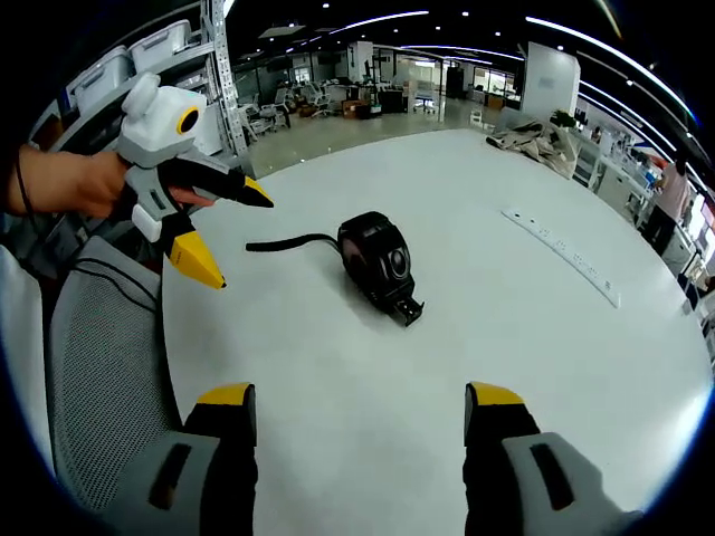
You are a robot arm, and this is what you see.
Depth of the point at column 186, row 411 from the viewer (inches)?

I'd say 6.8 inches.

I wonder if the point at column 370, row 391 is further away from the camera than the point at column 439, row 204. (yes/no)

No.

The point at column 421, row 352 vs the point at column 301, row 121, which is nearer the lens?

The point at column 421, row 352 sits closer.

